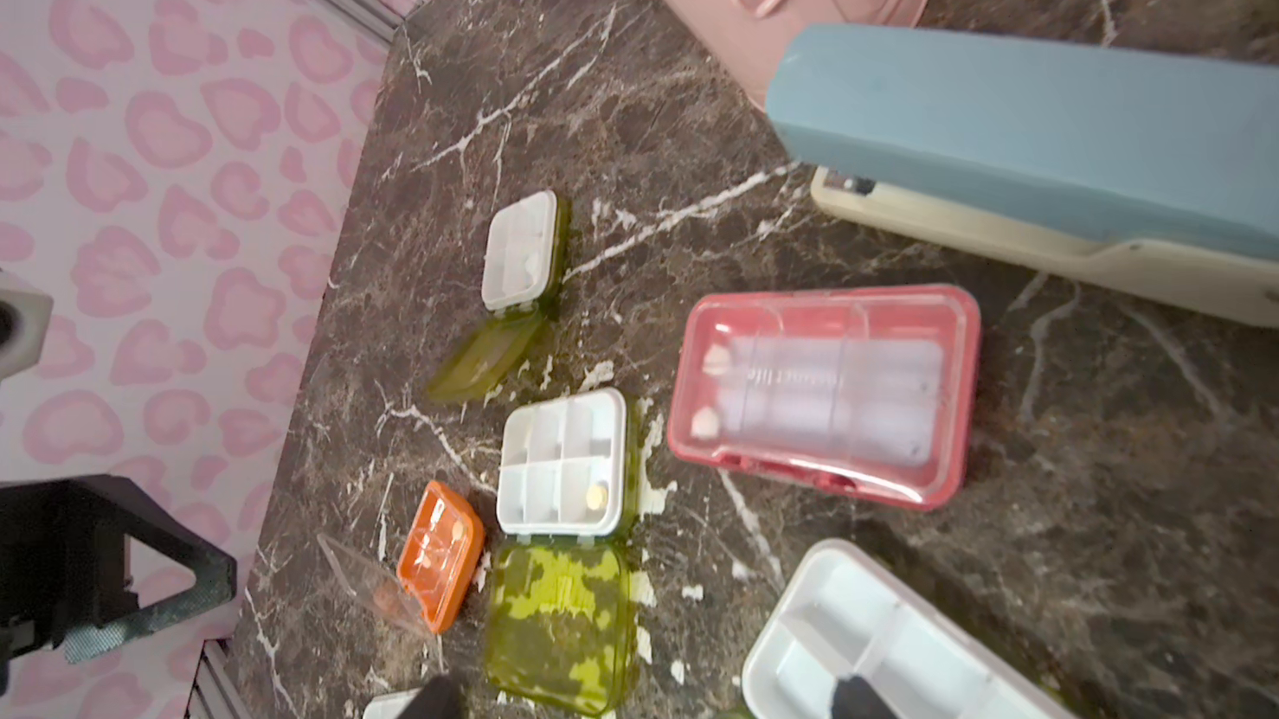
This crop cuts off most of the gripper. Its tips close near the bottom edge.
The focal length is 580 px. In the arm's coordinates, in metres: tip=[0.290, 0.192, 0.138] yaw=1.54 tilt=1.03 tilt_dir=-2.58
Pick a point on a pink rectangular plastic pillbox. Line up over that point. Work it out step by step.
Pink rectangular plastic pillbox: pixel (827, 383)
Where the gripper would land: (900, 656)
Offset right in the image ≈ -0.019 m
Offset up in the image ≈ 0.086 m
Image right, in the arm's axes = (cos(yaw), sin(yaw)) = (cos(1.54), sin(1.54)) = (0.031, 1.000)
Image up, in the arm's axes = (-sin(yaw), cos(yaw)) = (-1.000, 0.031)
Move = offset right · image right + offset up · image up = -0.019 · (0.031, 1.000) + 0.086 · (-1.000, 0.031) = (-0.087, -0.016) m
New position = tip + move = (0.290, 0.192) + (-0.087, -0.016) = (0.203, 0.176) m
Distance to move = √((-0.087)² + (-0.016)²) = 0.088 m
Lined up before moving (within 0.02 m)? 0.088 ≥ 0.02, so no
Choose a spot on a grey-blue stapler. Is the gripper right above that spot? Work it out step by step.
Grey-blue stapler: pixel (1208, 185)
Where the gripper would land: (900, 656)
Offset right in the image ≈ 0.090 m
Offset up in the image ≈ 0.096 m
Image right, in the arm's axes = (cos(yaw), sin(yaw)) = (cos(1.54), sin(1.54)) = (0.031, 1.000)
Image up, in the arm's axes = (-sin(yaw), cos(yaw)) = (-1.000, 0.031)
Move = offset right · image right + offset up · image up = 0.090 · (0.031, 1.000) + 0.096 · (-1.000, 0.031) = (-0.093, 0.093) m
New position = tip + move = (0.290, 0.192) + (-0.093, 0.093) = (0.197, 0.285) m
Distance to move = √((-0.093)² + 0.093²) = 0.132 m
Lined up (within 0.02 m)? 0.132 ≥ 0.02, so no
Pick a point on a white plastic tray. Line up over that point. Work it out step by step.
White plastic tray: pixel (562, 437)
Where the gripper would land: (900, 656)
Offset right in the image ≈ -0.155 m
Offset up in the image ≈ 0.085 m
Image right, in the arm's axes = (cos(yaw), sin(yaw)) = (cos(1.54), sin(1.54)) = (0.031, 1.000)
Image up, in the arm's axes = (-sin(yaw), cos(yaw)) = (-1.000, 0.031)
Move = offset right · image right + offset up · image up = -0.155 · (0.031, 1.000) + 0.085 · (-1.000, 0.031) = (-0.090, -0.152) m
New position = tip + move = (0.290, 0.192) + (-0.090, -0.152) = (0.200, 0.040) m
Distance to move = √((-0.090)² + (-0.152)²) = 0.177 m
Lined up before moving (within 0.02 m)? 0.177 ≥ 0.02, so no
